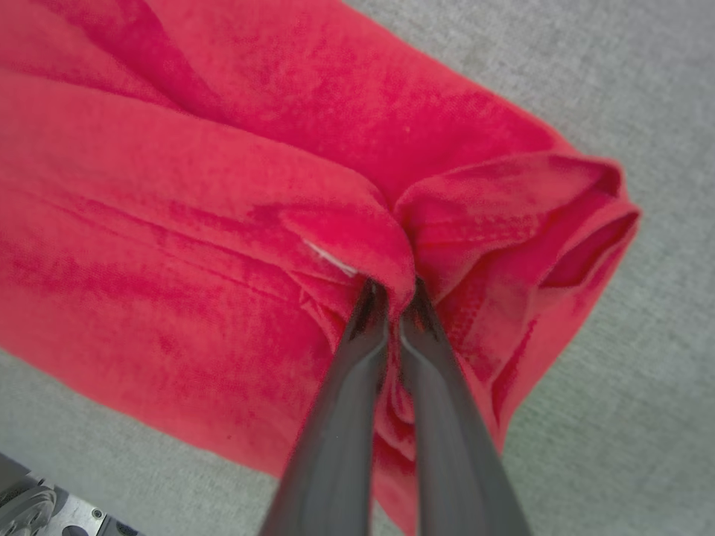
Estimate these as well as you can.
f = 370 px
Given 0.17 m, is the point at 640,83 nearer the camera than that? yep
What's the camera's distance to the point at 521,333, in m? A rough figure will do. 0.09
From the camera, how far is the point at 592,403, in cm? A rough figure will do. 10
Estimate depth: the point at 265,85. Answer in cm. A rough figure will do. 10
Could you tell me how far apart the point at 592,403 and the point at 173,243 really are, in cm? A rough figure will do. 13
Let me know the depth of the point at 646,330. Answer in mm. 99
